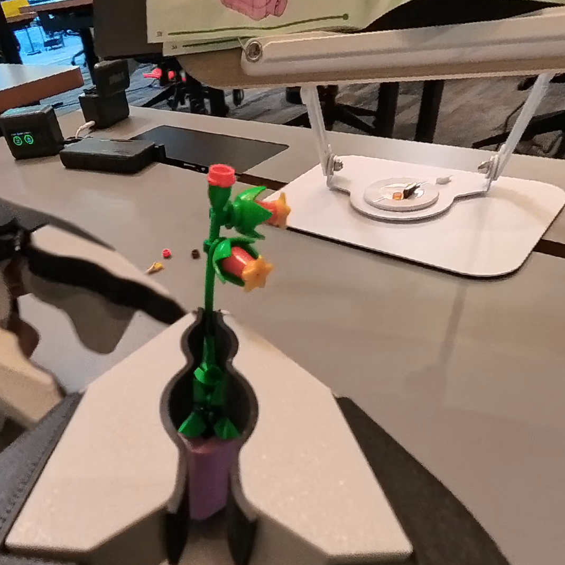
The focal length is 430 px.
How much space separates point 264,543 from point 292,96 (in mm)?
3466

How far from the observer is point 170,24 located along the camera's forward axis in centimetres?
29.5

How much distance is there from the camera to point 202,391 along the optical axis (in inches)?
5.53

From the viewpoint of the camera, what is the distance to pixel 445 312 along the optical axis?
0.979ft

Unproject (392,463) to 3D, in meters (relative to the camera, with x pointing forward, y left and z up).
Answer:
(0.079, -0.020, -0.034)

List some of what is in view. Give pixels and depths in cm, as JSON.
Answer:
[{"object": "green flower stem", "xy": [214, 250], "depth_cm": 12.2}, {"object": "white stand", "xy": [418, 228], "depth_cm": 38.3}]

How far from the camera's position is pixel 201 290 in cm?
32.9

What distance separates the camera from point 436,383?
24.7 centimetres

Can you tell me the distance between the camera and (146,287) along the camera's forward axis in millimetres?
198

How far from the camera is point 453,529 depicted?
2.64 inches

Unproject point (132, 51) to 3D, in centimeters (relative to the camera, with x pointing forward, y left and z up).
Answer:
(32.9, 11.4, 16.4)

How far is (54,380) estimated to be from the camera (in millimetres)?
136
